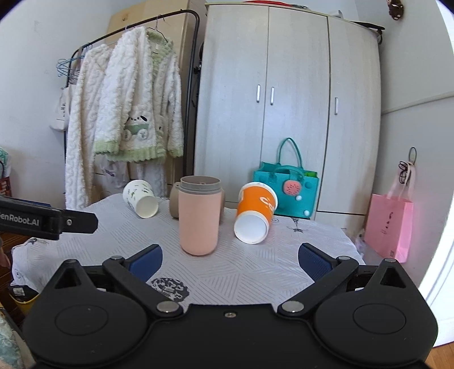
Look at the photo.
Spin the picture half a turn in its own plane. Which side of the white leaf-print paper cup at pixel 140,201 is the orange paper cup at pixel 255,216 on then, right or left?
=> Left
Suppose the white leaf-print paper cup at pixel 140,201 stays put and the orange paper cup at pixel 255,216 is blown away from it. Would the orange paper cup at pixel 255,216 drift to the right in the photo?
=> Yes
